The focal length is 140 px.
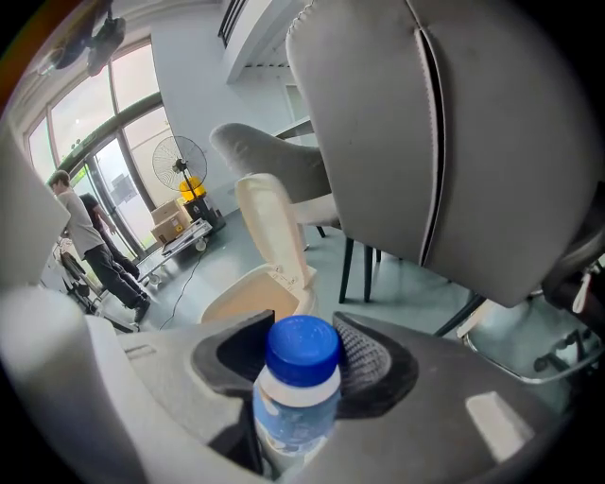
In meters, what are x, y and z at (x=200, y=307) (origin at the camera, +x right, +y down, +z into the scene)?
(-0.721, 0.466, 0.831)

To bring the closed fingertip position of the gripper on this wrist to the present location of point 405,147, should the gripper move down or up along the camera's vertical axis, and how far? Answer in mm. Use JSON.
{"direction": "up", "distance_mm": 152}

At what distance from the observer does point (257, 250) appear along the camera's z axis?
1.238 m

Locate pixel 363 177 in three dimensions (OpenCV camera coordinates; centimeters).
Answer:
(8.7, -9.3, 18.7)

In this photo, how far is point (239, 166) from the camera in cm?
34.5

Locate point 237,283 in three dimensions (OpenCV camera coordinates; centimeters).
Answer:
(-17.4, 11.0, 35.4)

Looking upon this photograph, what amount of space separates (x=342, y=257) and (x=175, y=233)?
89.73 inches

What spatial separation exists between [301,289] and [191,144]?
2924 mm

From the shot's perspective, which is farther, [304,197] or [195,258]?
[195,258]

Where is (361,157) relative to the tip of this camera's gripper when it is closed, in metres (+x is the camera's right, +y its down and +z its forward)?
(0.084, -0.164, 0.057)

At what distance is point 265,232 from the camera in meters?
0.304

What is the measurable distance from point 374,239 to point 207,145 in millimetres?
2992

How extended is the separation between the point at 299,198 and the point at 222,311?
37.1 centimetres

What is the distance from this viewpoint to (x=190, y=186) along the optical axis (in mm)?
1616

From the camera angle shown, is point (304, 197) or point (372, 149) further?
point (304, 197)

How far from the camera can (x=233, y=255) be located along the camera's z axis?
49.85 inches

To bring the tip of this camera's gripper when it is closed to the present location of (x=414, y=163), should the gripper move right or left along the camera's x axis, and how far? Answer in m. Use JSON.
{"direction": "right", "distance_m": 0.127}

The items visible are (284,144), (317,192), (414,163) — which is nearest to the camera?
(414,163)

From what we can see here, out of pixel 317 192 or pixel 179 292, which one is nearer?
pixel 317 192

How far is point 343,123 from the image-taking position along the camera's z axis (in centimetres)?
14.2

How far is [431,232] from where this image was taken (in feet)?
0.516

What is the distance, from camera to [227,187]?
2334 mm

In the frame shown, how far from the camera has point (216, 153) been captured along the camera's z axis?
6.859 feet

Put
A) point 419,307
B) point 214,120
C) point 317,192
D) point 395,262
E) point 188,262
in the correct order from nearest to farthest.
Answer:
1. point 317,192
2. point 419,307
3. point 395,262
4. point 188,262
5. point 214,120

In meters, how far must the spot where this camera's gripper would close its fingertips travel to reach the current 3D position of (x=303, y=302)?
0.181

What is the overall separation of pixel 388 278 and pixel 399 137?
28.53 inches

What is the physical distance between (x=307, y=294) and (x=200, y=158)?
2.818 metres
